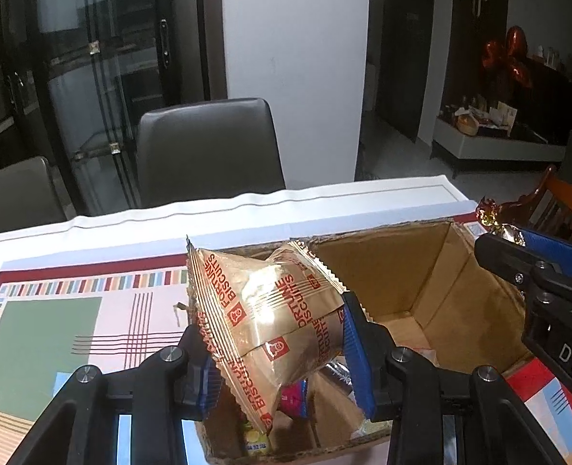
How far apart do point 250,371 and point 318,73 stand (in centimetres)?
123.9

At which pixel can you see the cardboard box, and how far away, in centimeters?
[429,282], 28.6 centimeters

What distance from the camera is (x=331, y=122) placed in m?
1.249

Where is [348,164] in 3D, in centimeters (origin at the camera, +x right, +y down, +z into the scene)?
(30.5, -33.3, 140.7)

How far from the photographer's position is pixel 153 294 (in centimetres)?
36.8

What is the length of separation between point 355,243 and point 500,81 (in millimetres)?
2693

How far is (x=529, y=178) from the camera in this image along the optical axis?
2160 mm

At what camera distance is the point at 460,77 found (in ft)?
6.150

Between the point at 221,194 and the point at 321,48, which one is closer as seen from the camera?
the point at 221,194

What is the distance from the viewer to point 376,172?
2104 mm

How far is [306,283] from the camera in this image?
9.8 cm

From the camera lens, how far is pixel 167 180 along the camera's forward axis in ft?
2.428

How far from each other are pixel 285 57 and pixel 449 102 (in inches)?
67.72

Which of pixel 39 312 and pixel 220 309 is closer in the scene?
pixel 220 309

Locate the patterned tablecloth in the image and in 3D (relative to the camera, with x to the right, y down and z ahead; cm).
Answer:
(49,330), at (-33.3, 14.1, 30.2)

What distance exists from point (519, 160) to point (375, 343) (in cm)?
292.1

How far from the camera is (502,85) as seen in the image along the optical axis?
179.2 cm

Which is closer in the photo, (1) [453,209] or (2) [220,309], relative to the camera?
(2) [220,309]

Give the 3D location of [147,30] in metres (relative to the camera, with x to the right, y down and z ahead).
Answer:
(-0.580, -0.838, 0.921)
